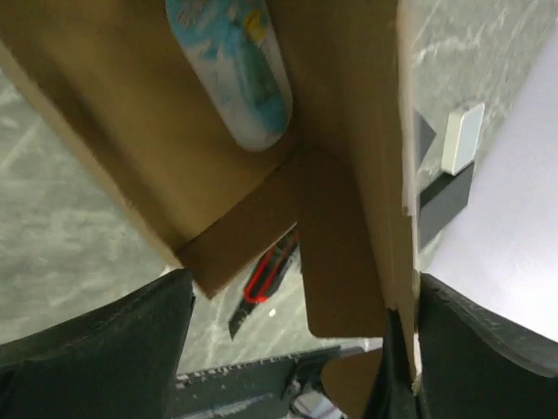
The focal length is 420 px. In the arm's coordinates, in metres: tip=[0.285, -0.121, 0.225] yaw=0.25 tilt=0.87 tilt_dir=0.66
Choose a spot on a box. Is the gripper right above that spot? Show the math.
Box: pixel (82, 46)
Where the gripper would land: (73, 134)
Error right in the image ≈ 0.019 m
Error up in the image ≈ 0.051 m
Image right, in the arm's axes = (cos(yaw), sin(yaw)) = (cos(0.25), sin(0.25)) = (0.969, 0.247)
Image up, in the arm's axes = (-sin(yaw), cos(yaw)) = (-0.247, 0.969)
Move = error right × image right + error up × image up = 0.019 × (0.969, 0.247) + 0.051 × (-0.247, 0.969) = (0.006, 0.054) m
Goal = tip + move = (0.285, -0.121) + (0.006, 0.054) = (0.291, -0.067) m
Length of the move = √(0.006² + 0.054²) = 0.054 m
Lined up (within 0.02 m)? 0.054 ≥ 0.02, so no
